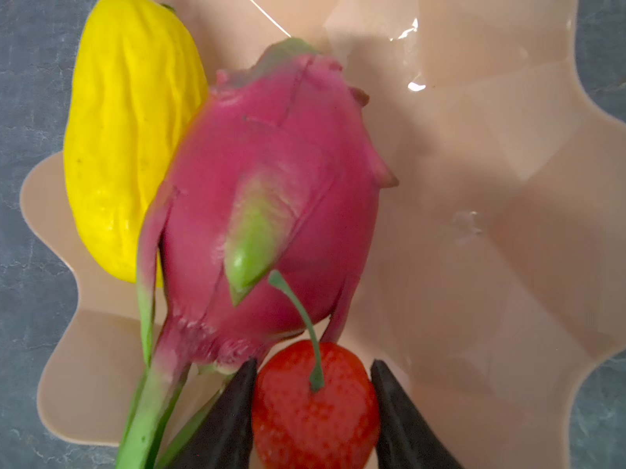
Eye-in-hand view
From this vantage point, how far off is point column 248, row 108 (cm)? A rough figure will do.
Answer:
8 cm.
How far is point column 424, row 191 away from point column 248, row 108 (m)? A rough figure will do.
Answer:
0.09 m.
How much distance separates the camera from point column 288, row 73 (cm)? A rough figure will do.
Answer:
8 cm.
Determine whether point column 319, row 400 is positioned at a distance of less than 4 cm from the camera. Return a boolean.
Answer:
False
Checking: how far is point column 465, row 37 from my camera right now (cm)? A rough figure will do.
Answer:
10 cm.
